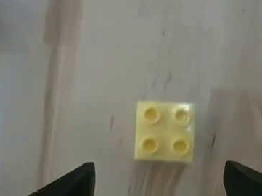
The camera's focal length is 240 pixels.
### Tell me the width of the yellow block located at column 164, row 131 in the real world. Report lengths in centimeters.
~3.1 centimeters

